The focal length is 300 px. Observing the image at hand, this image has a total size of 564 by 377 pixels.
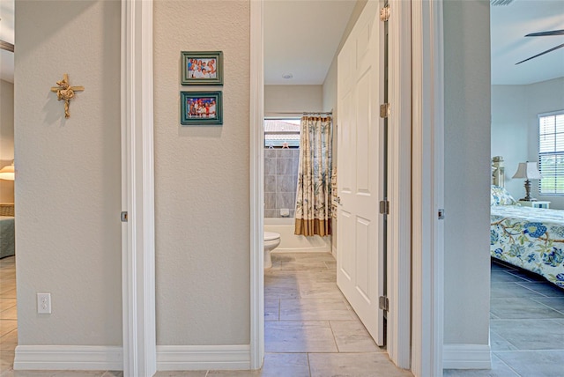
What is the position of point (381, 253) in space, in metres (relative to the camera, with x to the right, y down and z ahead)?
(0.60, 0.39, 1.81)

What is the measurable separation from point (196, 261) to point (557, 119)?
6327mm

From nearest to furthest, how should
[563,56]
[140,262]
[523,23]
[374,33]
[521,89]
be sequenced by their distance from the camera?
[140,262] < [374,33] < [523,23] < [563,56] < [521,89]

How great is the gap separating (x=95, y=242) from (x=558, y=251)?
141 inches

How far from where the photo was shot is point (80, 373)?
5.36 feet

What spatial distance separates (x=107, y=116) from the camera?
5.39 ft

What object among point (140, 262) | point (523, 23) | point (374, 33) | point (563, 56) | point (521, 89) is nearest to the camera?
point (140, 262)

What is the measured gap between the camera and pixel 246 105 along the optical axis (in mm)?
1646

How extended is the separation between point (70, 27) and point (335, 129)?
296cm

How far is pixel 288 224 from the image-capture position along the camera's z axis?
473cm

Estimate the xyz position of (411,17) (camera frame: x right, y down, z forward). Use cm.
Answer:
(68, -90, 159)

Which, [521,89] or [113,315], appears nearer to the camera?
[113,315]

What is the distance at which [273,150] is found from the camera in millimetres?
5129

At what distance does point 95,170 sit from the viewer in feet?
5.42

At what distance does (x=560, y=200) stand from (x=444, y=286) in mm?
4976

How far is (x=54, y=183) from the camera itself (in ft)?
5.44

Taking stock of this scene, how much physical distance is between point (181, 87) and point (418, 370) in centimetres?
194

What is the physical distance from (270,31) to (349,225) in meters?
2.32

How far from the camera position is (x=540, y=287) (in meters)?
2.90

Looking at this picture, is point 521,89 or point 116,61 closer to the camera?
point 116,61

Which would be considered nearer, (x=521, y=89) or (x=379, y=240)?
(x=379, y=240)

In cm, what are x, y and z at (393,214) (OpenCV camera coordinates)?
(62, 14, 168)

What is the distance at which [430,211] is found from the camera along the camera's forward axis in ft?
5.02
